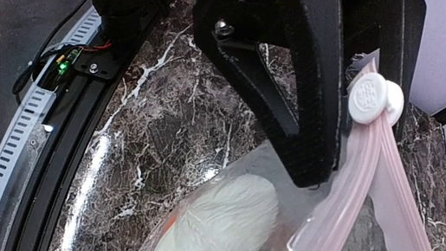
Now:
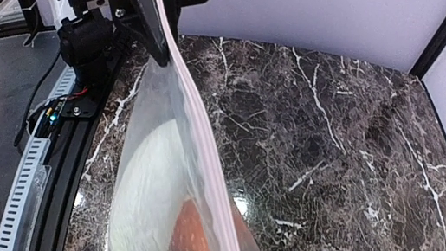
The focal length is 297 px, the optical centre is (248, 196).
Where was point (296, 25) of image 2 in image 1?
hidden
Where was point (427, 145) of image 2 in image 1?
[433, 199]
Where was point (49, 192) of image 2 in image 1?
[46, 158]
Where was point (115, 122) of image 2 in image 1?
[135, 93]
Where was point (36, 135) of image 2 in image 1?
[40, 84]
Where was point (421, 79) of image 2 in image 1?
[443, 127]
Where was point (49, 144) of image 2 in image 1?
[54, 100]
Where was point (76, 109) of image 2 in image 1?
[94, 66]
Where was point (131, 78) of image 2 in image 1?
[162, 44]
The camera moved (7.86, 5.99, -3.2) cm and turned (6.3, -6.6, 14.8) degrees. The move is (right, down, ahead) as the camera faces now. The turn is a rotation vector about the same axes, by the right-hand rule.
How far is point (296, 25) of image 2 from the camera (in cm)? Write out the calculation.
In image 1: hidden, so can't triangulate
Depth by eye: about 60.6 cm
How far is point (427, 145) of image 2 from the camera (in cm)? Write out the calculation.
In image 1: (433, 199)
Lens distortion: too large to triangulate
Depth by eye: about 53.8 cm
